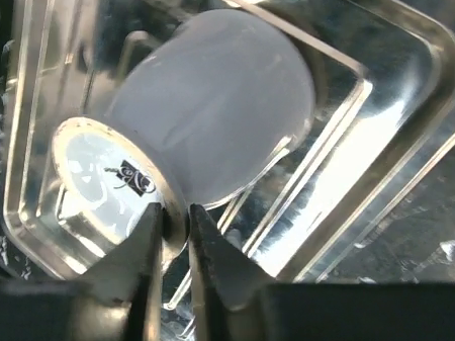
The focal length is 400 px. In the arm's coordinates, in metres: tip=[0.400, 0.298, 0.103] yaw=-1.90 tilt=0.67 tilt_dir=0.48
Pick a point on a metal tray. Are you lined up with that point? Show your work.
Metal tray: at (400, 55)
Going straight down, the gripper lands at: (260, 129)
Gap right in the image ≈ 0.062 m
Gap up in the image ≈ 0.047 m
Image right, in the arm's axes = (cos(yaw), sin(yaw)) = (cos(-1.90), sin(-1.90)) = (-0.323, -0.946)
Image up, in the arm's axes = (-sin(yaw), cos(yaw)) = (0.946, -0.323)
Move = gap right × image right + gap up × image up = 0.062 × (-0.323, -0.946) + 0.047 × (0.946, -0.323) = (0.024, -0.074) m
Goal = tip + move = (0.400, 0.298) + (0.024, -0.074) = (0.424, 0.224) m
Distance to move = √(0.024² + (-0.074)²) = 0.078 m
Lined up (within 0.02 m)? 0.078 ≥ 0.02, so no
